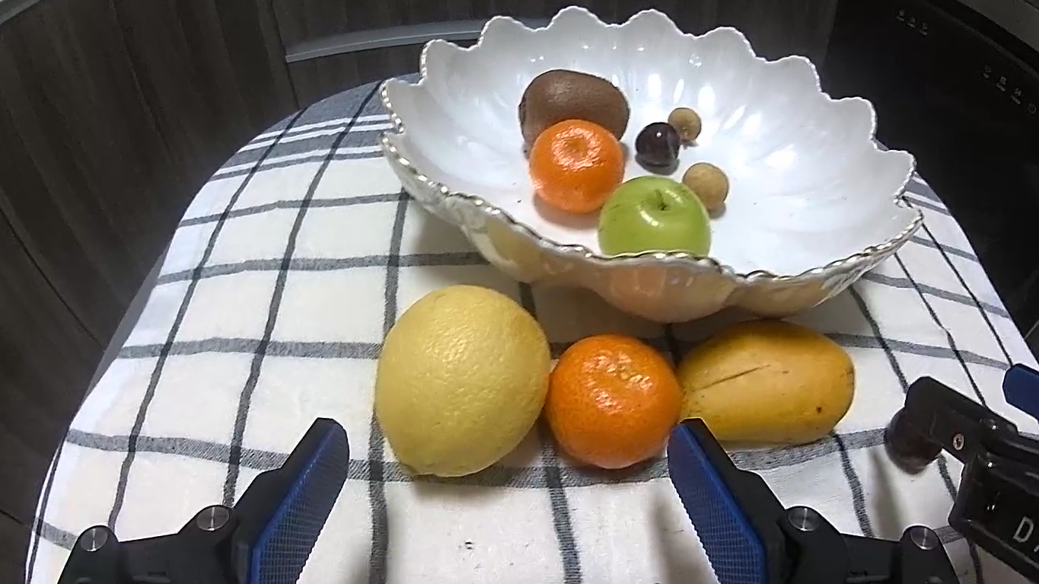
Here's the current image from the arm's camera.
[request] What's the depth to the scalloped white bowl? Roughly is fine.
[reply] It's 22 cm away.
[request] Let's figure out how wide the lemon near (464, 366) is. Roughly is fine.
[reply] That'd be about 5 cm.
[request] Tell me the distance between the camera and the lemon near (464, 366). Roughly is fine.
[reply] Roughly 13 cm from the viewpoint.
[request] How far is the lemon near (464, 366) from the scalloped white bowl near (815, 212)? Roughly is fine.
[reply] It comes to 22 cm.
